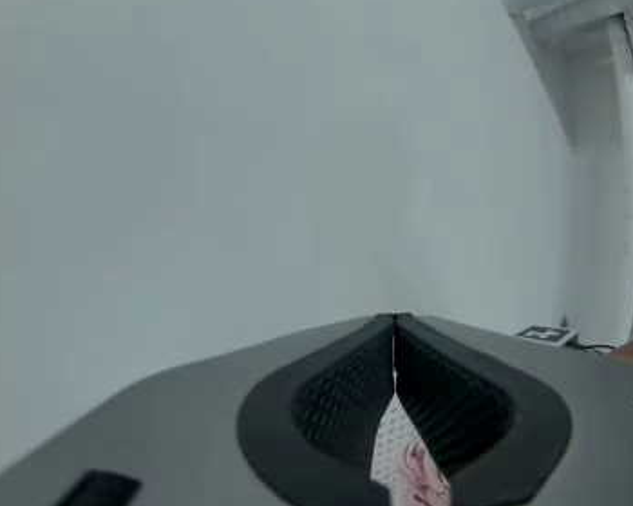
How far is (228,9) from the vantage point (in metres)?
0.346

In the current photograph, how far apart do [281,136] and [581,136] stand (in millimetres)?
1138

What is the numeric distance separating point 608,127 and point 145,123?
4.463 ft

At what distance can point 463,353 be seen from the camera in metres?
0.077

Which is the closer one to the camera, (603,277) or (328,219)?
(328,219)

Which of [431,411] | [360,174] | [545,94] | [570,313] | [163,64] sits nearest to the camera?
[431,411]

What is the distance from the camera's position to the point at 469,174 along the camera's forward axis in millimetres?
559

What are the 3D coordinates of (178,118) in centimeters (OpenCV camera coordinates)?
(-21.6, -18.6, 37.2)

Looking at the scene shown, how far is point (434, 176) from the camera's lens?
0.532m

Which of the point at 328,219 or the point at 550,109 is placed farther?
the point at 550,109

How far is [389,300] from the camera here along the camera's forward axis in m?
0.550

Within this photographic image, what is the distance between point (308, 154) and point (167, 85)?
0.812 feet

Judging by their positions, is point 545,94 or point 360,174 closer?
point 360,174

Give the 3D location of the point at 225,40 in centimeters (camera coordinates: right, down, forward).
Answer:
(-16.9, -32.5, 36.0)

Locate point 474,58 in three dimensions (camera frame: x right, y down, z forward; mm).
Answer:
(395, -499, 503)

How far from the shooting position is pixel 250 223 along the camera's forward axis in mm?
439

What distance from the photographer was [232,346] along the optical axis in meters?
0.468

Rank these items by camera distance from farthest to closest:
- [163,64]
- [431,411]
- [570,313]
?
[570,313] → [163,64] → [431,411]

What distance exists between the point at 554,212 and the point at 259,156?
95.6cm

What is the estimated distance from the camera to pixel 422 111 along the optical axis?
492 mm

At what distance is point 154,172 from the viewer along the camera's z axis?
0.379 m

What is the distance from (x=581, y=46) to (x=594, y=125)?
0.354 metres

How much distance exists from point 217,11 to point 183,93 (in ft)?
0.502
